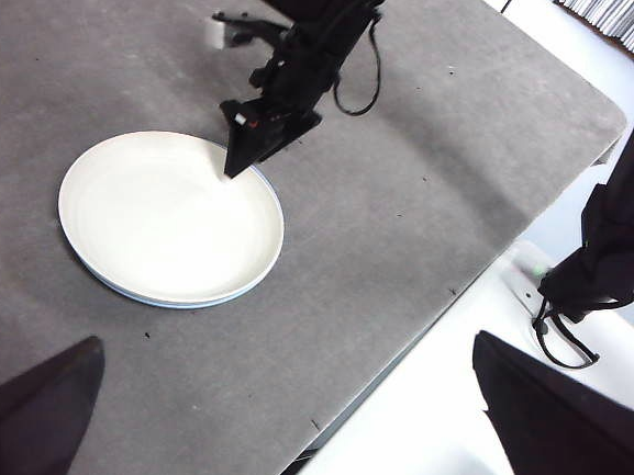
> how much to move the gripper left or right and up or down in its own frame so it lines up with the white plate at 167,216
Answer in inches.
4.8 left; 3.5 down
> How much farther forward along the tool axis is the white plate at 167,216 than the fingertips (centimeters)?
35.5
